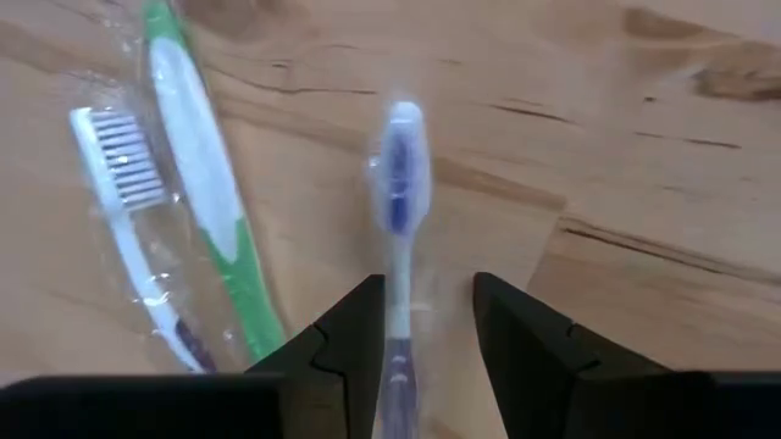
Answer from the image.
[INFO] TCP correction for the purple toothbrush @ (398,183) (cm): left: 1.0 and up: 2.8
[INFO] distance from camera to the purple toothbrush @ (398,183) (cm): 10.2
